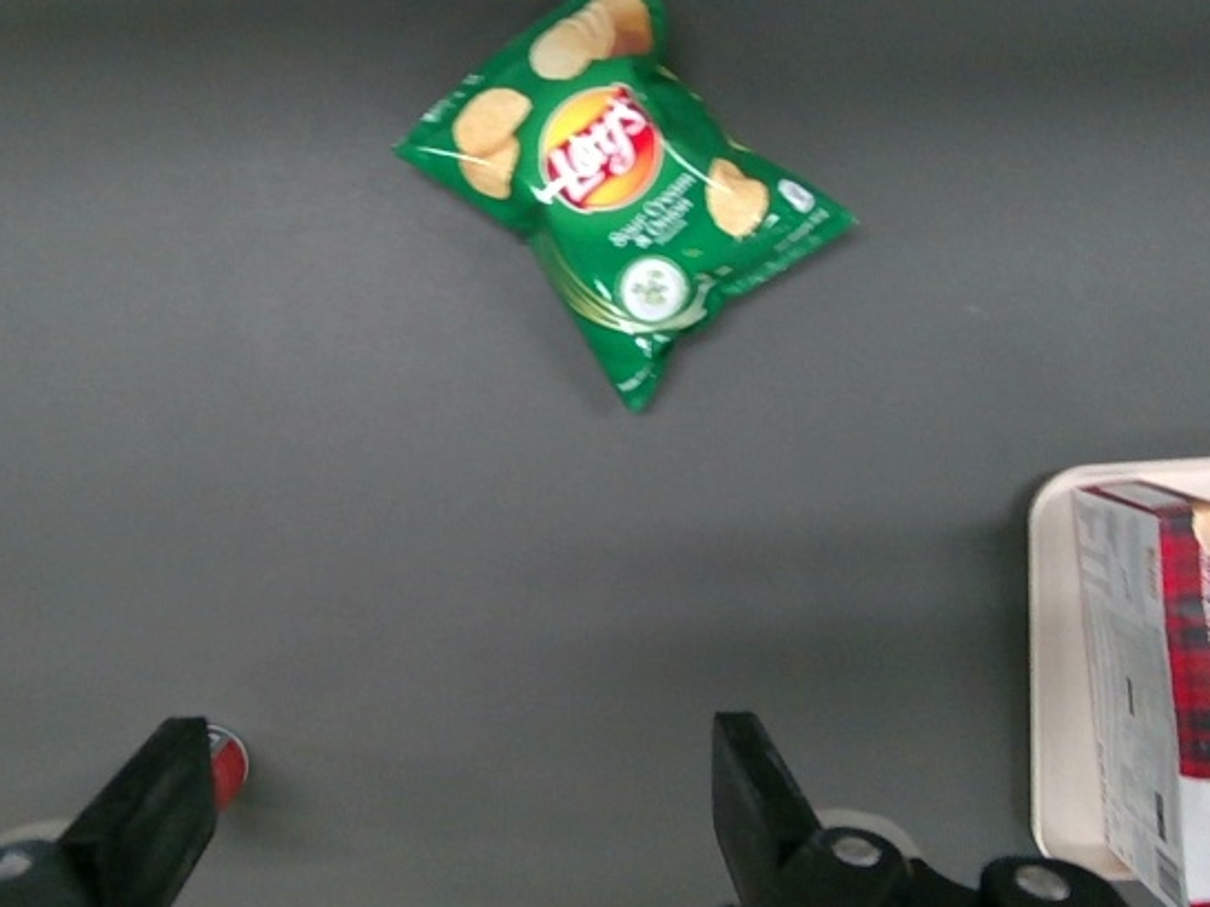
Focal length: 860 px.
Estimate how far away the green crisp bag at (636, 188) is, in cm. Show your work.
Actual size: about 18.1 cm
Edge pixels: (509, 43), (731, 296)
Size in the image = sqrt((731 - 509)^2 + (296 - 43)^2) = 337 px
Distance from the camera = focal length * actual size / size in the image = 860 * 18.1 / 337 = 46.2 cm
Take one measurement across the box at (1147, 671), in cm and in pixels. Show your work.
Actual size: about 23.9 cm
Edge pixels: (1147, 484), (1147, 883)
Size in the image = 883 - 484 = 399 px
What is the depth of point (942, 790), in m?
0.56
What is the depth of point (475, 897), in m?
0.58
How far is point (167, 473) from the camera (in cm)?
54.9
